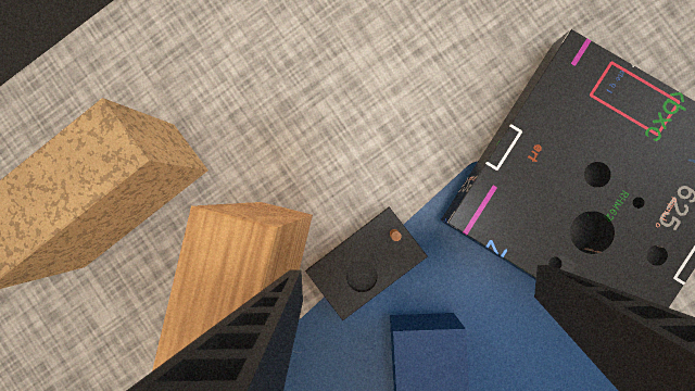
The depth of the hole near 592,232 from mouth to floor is 17 mm.
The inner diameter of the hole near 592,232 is 27 mm.
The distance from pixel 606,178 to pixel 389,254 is 147 mm.
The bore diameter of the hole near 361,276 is 22 mm.
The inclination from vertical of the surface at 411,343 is 90 degrees.
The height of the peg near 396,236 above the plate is 16 mm.
